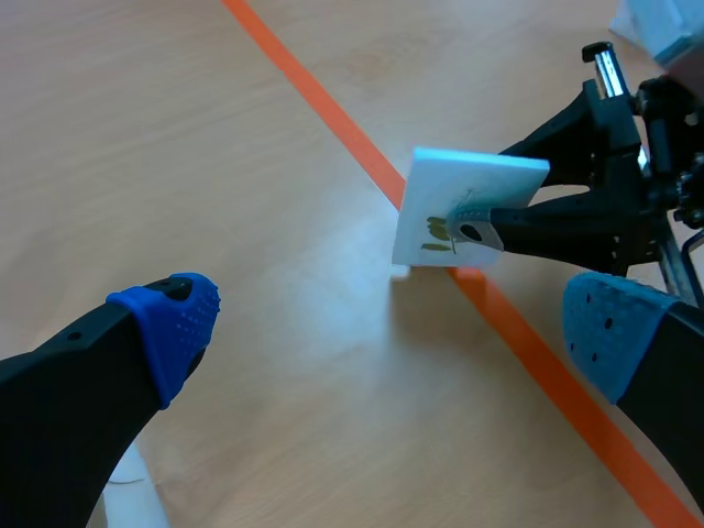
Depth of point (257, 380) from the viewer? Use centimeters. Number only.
24.0

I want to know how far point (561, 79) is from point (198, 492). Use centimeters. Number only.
38.3

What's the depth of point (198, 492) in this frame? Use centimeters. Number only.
21.4

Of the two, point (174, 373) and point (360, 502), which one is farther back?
point (360, 502)

